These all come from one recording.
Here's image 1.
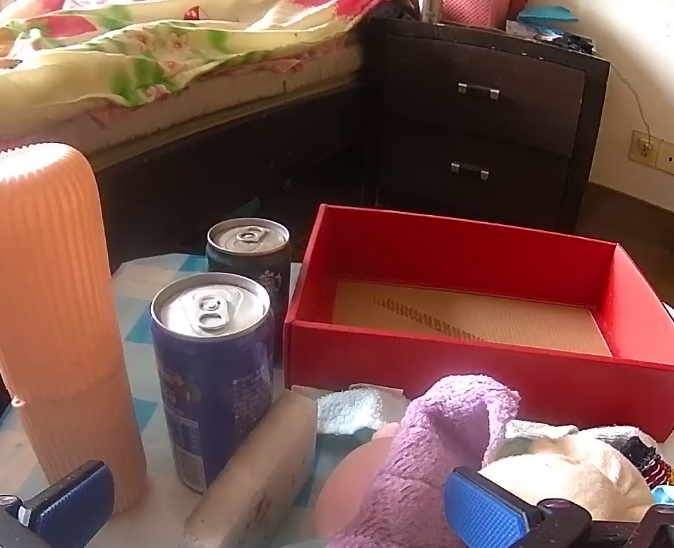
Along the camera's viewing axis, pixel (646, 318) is 349mm out.
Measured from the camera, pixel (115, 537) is 213mm away.
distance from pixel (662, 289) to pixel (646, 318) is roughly 911mm
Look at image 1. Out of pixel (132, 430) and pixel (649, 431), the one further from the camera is pixel (649, 431).
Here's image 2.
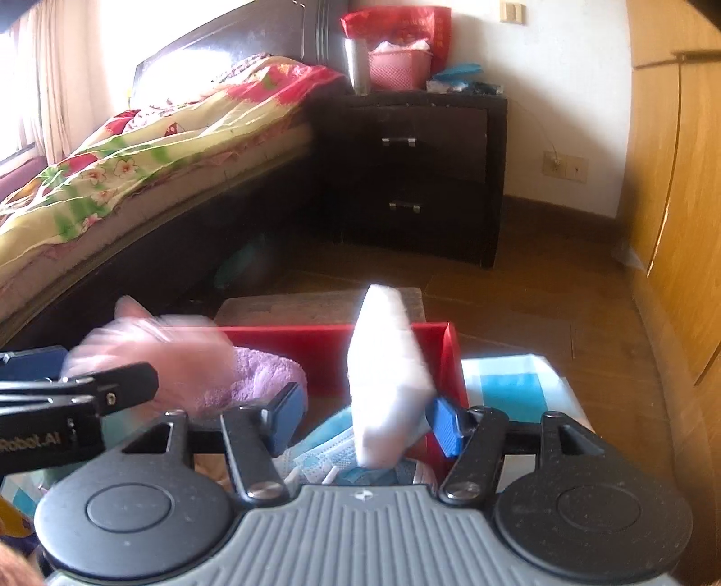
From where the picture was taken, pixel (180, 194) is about 551mm away.
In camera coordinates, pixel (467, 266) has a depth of 921mm.
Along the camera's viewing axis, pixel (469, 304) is 790mm out.
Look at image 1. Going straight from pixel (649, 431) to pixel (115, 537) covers 338mm.
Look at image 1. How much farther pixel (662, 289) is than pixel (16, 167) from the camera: 935mm.
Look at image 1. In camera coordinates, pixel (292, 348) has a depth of 273mm.
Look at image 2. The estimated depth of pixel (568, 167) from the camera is 928mm.
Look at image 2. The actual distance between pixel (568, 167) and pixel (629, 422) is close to 874mm.
